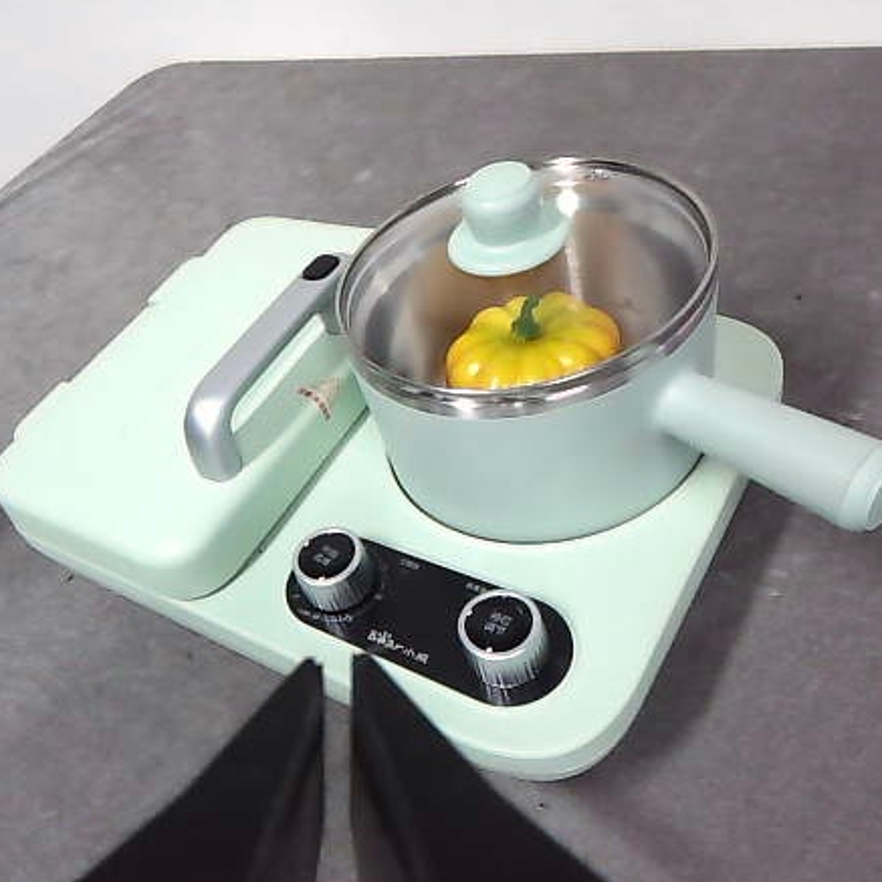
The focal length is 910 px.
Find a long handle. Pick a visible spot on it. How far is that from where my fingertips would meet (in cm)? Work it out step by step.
Where the fingertips would meet: at (340, 688), depth ≈ 12.3 cm
Long handle: at (782, 451), depth ≈ 31.6 cm
Ahead = object depth - fingertip depth = 31.6 - 12.3 = 19.3 cm
Right of the fingertips ≈ 15.4 cm
Down from the fingertips ≈ -3.6 cm
Total distance = √(ahead² + right² + down²) = √(19.3² + 15.4² + (-3.6)²) = 25.0 cm
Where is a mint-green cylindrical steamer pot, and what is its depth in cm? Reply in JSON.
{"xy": [539, 455], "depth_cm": 35.3}
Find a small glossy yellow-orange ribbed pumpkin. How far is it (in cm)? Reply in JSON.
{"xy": [531, 342], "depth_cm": 40.8}
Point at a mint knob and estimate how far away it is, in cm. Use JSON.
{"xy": [501, 206], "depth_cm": 34.6}
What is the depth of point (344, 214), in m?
0.733
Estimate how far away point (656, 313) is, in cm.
38.8
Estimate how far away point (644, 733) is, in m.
0.383
